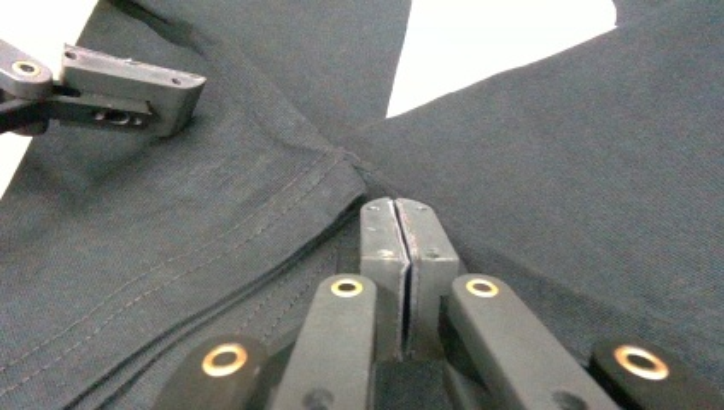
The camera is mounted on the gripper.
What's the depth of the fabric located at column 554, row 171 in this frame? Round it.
Around 12 cm.
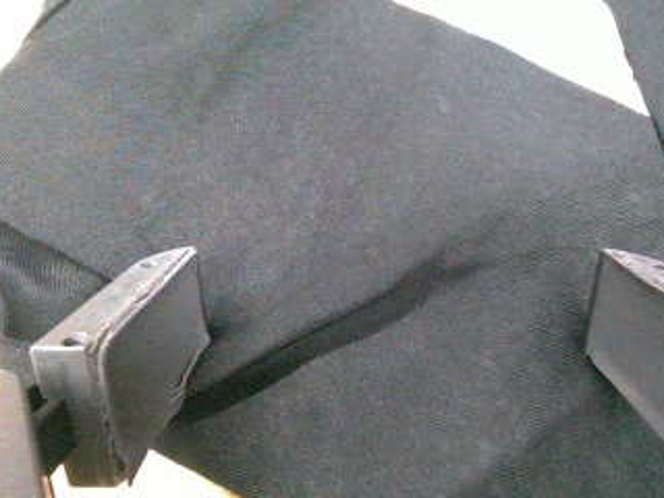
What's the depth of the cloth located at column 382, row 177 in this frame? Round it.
Around 12 cm.
